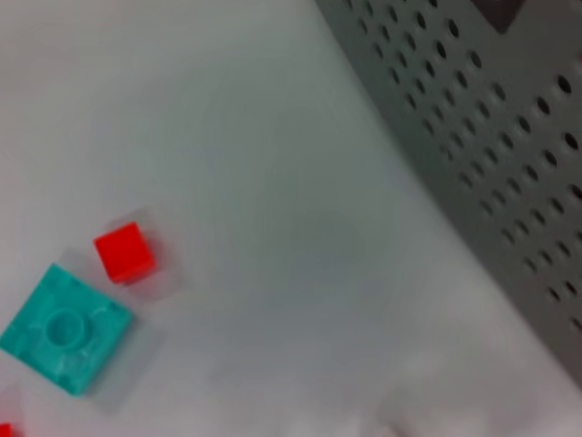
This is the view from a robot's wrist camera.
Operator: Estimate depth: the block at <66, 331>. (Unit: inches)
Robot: 8.2 inches
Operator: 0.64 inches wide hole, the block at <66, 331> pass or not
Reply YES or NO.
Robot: NO
